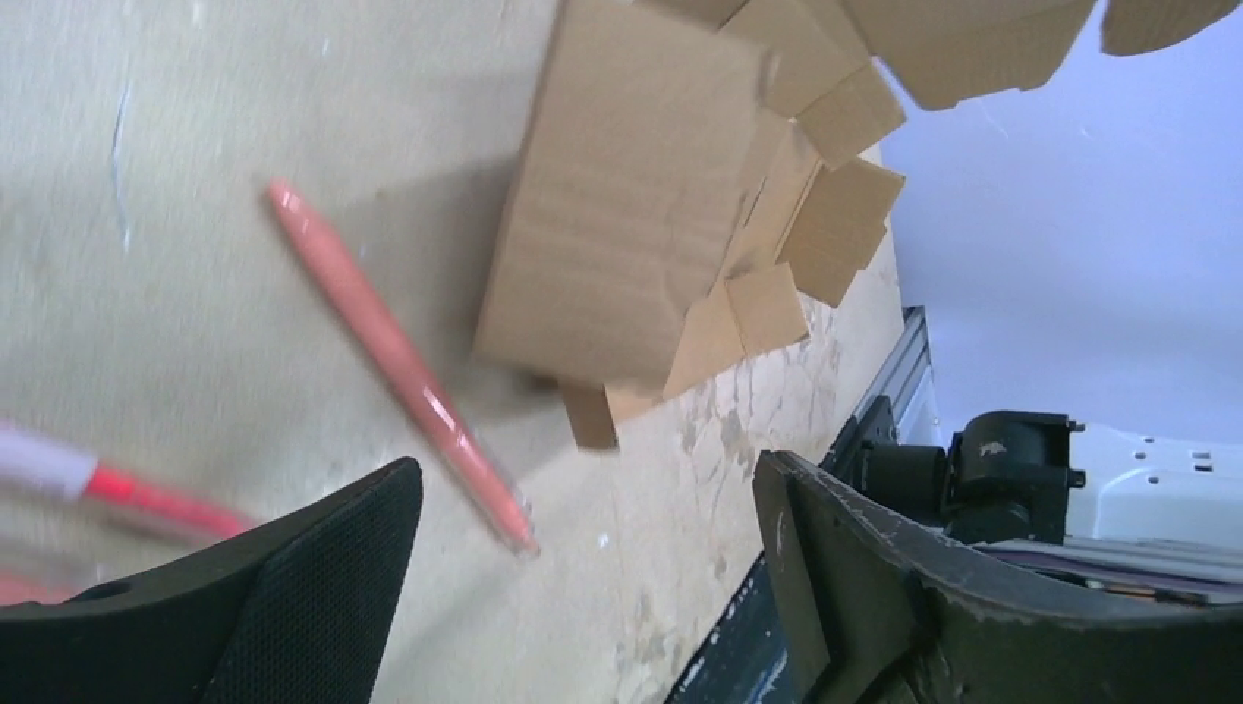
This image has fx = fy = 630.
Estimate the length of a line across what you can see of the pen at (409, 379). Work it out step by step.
True size: about 14.7 cm
Edges: (274, 183), (530, 553)
Size in the image = sqrt((530 - 274)^2 + (553 - 183)^2) = 450 px
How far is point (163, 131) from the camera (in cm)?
14.7
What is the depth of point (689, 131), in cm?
16.0
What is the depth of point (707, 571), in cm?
34.1
